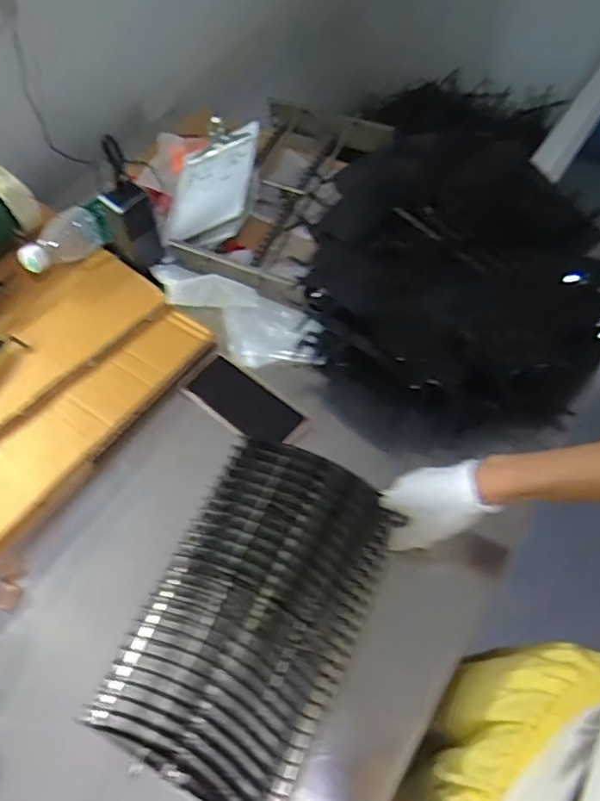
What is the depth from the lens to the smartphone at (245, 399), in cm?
74.2
